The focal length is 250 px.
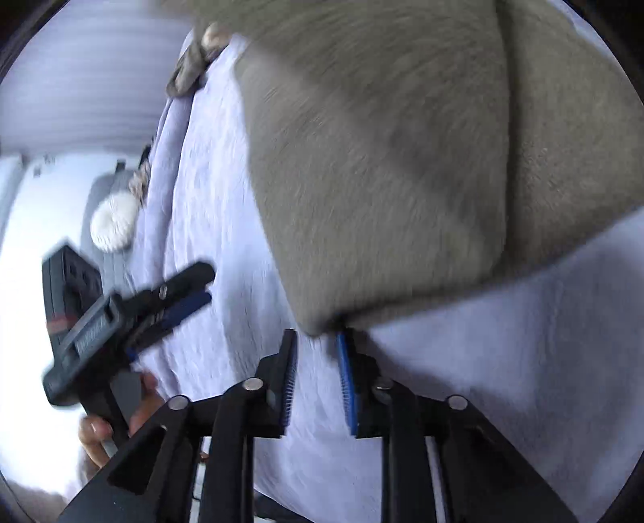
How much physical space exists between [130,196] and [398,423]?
60.15 inches

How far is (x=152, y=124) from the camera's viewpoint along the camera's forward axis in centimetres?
137.5

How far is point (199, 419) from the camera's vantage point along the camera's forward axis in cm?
6.1

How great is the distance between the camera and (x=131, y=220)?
101.9 centimetres

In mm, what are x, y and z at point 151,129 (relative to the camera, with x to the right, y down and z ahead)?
(-1333, -1172, 1427)

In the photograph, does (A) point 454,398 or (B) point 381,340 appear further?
(B) point 381,340

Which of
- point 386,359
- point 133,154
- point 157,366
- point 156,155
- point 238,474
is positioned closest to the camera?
point 238,474

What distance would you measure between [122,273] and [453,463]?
1.472 meters

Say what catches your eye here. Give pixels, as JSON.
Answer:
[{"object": "olive fleece garment", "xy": [374, 160]}]

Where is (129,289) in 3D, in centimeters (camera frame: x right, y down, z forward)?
(-97.9, 8.2, 103.3)

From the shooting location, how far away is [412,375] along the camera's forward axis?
0.312 feet

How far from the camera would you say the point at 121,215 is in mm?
1004

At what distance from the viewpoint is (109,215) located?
38.94 inches

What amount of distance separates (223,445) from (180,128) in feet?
2.196

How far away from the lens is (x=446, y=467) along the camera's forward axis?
0.143ft

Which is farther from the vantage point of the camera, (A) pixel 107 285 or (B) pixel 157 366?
(A) pixel 107 285

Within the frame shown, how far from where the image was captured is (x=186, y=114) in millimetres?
468
